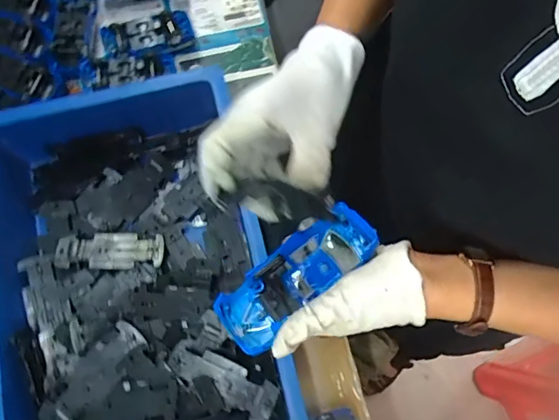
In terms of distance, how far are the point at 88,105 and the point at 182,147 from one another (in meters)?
0.13

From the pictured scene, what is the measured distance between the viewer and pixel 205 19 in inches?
28.08

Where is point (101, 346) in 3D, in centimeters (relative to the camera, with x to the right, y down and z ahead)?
(-20.9, 16.1, 53.9)

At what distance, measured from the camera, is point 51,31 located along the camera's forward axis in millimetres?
681

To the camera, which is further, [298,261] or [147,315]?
[147,315]

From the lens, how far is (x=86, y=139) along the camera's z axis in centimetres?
62.7

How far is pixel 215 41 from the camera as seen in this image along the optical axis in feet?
2.31

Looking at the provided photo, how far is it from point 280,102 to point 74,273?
38.0cm

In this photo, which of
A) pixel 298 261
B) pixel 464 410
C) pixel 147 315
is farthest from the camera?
pixel 464 410

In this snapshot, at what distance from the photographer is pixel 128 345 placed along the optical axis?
0.53m

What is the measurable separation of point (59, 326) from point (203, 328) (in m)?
0.18

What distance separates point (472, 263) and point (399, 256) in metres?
0.06

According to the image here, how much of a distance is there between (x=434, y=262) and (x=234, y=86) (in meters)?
0.46

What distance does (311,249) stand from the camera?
38.5cm

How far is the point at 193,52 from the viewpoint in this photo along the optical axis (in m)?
0.69

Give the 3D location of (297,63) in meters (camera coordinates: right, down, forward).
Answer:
(0.013, -0.107, 0.335)

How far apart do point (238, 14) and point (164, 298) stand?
454mm

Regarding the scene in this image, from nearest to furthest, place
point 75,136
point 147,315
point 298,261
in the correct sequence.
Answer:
1. point 298,261
2. point 147,315
3. point 75,136

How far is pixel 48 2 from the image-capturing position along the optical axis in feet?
2.36

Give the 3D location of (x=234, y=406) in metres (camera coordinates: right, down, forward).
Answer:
(-0.049, 0.212, 0.496)

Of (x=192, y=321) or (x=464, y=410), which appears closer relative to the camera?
(x=192, y=321)

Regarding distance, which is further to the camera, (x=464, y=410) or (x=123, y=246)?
(x=464, y=410)

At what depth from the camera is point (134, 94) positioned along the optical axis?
0.56 meters
